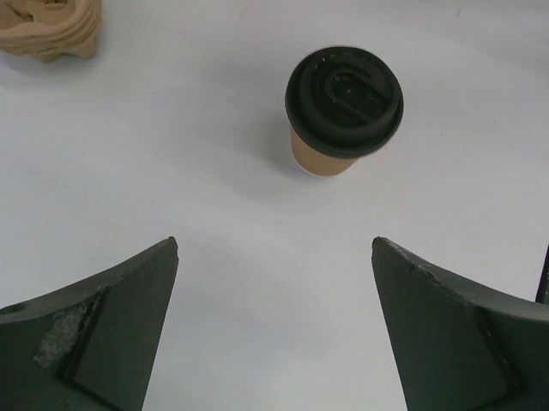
Question: how far left-right is the black lid relative to the hand
Give it in inches. Reply in plain English.
Answer: Best guess: 2.0 in right.

Question: By how much should the gripper move forward to bring its tips level with the black lid? Give it in inches. Reply in plain English.
Answer: About 5.4 in along the axis.

